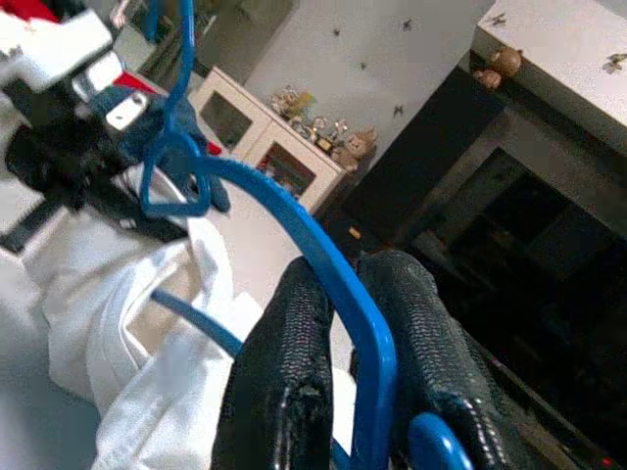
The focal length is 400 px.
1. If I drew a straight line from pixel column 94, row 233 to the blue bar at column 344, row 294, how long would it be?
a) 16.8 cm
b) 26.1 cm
b)
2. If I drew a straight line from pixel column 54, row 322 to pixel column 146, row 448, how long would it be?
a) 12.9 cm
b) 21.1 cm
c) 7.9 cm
a)
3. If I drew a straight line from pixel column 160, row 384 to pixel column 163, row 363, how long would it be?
1.1 cm.
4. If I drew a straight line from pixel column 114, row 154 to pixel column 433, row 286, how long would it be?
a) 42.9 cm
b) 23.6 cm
b)
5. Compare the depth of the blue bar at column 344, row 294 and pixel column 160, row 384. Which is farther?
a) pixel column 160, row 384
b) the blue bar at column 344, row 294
a)
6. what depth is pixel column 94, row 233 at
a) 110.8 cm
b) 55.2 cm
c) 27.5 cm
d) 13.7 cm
c)
